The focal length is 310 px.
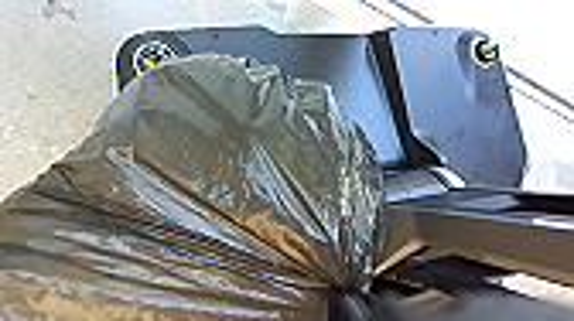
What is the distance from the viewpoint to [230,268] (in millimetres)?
126

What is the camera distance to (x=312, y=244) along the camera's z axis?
12.7 cm

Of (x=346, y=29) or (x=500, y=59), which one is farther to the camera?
(x=346, y=29)

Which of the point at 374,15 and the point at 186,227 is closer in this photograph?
the point at 186,227

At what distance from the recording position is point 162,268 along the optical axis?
4.99 inches

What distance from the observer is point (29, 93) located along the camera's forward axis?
62.9 centimetres

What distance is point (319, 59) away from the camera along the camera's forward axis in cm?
52.6

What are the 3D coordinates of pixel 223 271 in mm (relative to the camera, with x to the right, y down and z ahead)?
(-26, 45, 126)

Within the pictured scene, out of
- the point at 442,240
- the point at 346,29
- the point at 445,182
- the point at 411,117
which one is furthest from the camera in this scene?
the point at 346,29

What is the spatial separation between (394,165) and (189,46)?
1.186 ft

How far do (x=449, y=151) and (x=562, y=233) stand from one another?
381 millimetres

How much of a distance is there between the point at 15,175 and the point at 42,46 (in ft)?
0.88

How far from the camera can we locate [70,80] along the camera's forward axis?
0.65 metres

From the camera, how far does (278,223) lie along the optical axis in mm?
129

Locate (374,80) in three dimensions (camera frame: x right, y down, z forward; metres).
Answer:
(0.152, -0.141, 0.541)

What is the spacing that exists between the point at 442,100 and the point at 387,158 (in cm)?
14.2

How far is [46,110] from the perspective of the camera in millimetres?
636

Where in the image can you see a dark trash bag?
[213, 162]
